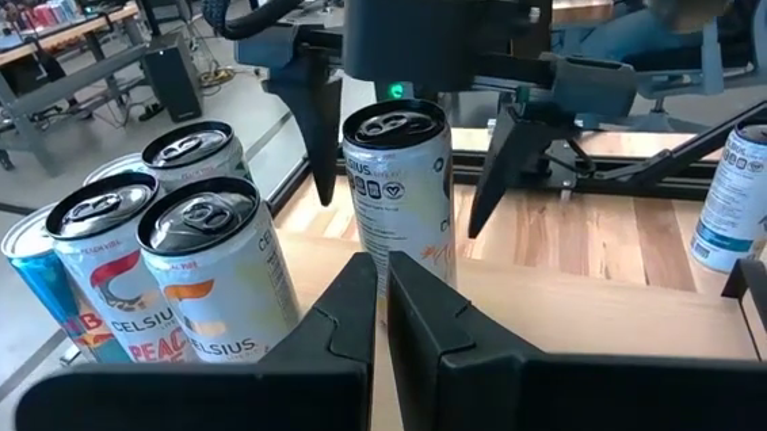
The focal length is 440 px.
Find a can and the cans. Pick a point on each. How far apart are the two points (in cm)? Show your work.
Can: pixel (400, 195), depth ~ 22.4 cm
Cans: pixel (160, 273), depth ~ 17.4 cm
Gap across the image ~ 10.7 cm
Depth gap = 22.4 - 17.4 = 5.0 cm
Distance = sqrt(gap across the image**2 + depth gap**2) = sqrt(10.7**2 + 5.0**2) = 11.8 cm
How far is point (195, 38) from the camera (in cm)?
446.1
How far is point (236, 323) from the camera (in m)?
0.188
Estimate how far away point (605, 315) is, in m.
0.287
